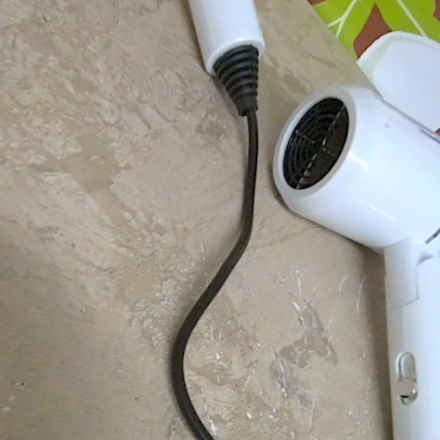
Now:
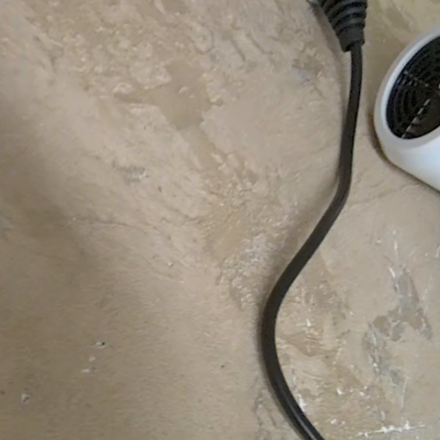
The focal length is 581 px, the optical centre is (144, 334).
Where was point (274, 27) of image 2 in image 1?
[178, 98]
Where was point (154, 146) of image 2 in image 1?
[66, 208]
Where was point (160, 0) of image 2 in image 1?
[69, 82]
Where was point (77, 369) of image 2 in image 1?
out of view
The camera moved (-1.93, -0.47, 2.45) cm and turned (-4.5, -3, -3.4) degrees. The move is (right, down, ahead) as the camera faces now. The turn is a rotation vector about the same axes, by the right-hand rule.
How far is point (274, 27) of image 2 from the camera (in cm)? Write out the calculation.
In image 1: (178, 98)
Lens distortion: small, but non-square pixels can throw off triangulation
Depth by eye ≈ 26.4 cm
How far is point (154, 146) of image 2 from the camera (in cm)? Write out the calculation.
In image 1: (66, 208)
Lens distortion: small, but non-square pixels can throw off triangulation
Depth by eye ≈ 20.7 cm
